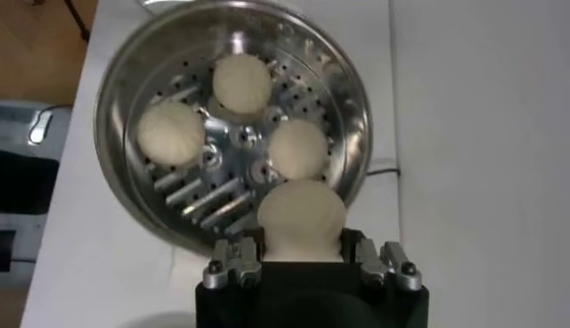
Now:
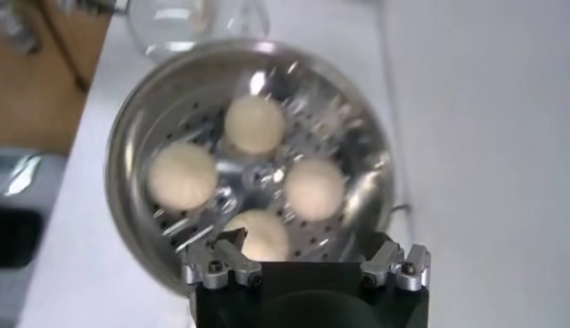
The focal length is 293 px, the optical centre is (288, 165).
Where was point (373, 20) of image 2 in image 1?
out of view
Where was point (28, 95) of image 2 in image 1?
[35, 48]
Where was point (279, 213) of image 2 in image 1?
[263, 171]
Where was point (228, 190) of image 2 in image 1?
[215, 148]
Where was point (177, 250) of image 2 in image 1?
[167, 201]
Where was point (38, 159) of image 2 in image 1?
[49, 113]
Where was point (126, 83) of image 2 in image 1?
[123, 38]
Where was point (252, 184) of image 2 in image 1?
[238, 142]
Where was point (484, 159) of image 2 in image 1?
[484, 124]
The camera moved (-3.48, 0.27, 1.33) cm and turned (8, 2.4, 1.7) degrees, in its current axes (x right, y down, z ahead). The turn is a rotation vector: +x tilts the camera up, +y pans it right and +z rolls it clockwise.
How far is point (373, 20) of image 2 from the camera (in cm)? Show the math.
Same point in image 1: out of view, so can't triangulate
Depth by eye ≈ 74.0 cm
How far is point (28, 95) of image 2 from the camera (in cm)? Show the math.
Same point in image 1: (35, 48)
Lens distortion: small
With the camera's turn undone = (35, 48) rotated by (-8, -2.4, -1.7) degrees = (22, 97)
Disparity in x = 22 - 28 = -6 px, too small to triangulate
Depth by eye ≈ 118.3 cm
